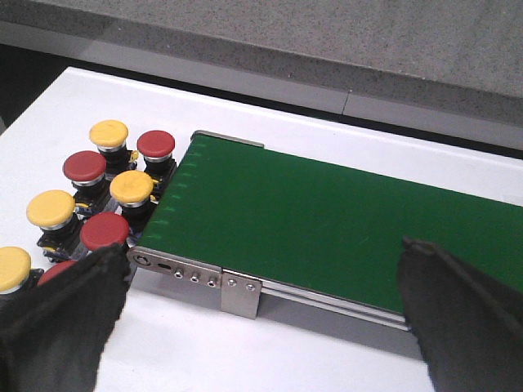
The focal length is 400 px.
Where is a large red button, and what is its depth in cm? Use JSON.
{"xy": [84, 167], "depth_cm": 37.5}
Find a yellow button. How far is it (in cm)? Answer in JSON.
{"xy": [51, 207], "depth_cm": 34.2}
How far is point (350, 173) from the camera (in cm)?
41.1
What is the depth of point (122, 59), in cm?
58.3
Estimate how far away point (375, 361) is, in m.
0.358
